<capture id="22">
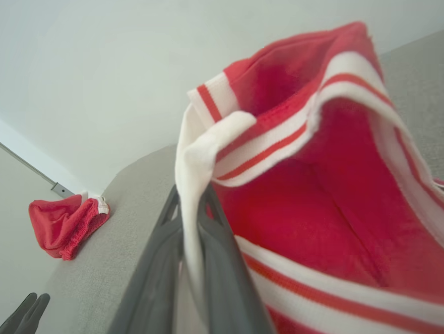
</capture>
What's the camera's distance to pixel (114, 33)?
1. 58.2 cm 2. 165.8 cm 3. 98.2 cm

1

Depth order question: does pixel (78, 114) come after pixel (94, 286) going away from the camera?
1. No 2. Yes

2

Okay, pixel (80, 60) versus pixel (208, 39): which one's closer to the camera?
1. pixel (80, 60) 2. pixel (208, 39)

2

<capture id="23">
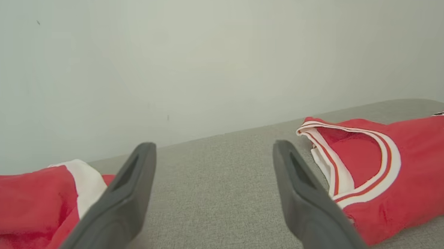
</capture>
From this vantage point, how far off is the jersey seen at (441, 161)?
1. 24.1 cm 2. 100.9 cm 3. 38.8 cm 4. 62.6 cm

1

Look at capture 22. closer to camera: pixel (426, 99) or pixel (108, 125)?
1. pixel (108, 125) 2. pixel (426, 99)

2

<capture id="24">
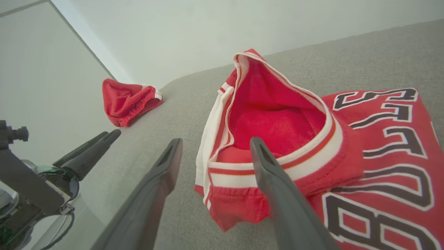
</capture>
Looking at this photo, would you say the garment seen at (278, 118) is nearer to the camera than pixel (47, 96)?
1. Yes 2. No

1

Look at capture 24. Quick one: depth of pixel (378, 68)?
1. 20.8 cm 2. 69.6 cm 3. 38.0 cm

1

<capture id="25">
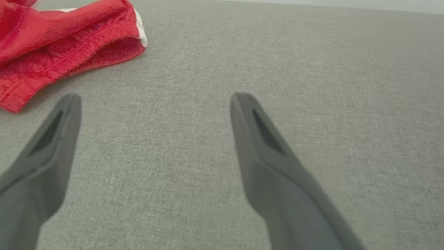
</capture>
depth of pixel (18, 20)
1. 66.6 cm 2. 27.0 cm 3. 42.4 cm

2

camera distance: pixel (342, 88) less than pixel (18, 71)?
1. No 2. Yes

1

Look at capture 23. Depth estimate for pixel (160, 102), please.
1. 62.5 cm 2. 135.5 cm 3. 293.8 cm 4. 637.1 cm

1

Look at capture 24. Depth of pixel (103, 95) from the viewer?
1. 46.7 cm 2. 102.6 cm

1

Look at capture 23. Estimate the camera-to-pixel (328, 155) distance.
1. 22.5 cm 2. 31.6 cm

2

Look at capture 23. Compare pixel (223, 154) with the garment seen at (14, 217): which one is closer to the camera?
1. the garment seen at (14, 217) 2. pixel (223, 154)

1

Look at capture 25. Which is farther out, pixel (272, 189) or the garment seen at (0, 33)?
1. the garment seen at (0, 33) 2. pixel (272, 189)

1

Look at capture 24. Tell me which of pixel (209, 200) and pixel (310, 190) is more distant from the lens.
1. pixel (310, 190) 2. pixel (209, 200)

2

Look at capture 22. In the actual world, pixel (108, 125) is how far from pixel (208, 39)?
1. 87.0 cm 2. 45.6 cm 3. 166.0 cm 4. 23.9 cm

2

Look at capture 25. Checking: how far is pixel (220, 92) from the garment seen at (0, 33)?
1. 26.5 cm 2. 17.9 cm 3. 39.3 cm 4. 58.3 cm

2

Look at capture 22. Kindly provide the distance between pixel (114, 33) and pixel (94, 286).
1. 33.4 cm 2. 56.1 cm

2

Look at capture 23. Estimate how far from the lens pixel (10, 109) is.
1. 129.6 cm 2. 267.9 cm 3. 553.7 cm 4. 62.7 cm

4

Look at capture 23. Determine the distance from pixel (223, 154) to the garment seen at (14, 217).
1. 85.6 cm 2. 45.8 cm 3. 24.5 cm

3

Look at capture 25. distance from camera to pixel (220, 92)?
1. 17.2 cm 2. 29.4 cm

2

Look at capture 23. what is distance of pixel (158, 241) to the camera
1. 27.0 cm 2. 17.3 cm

1

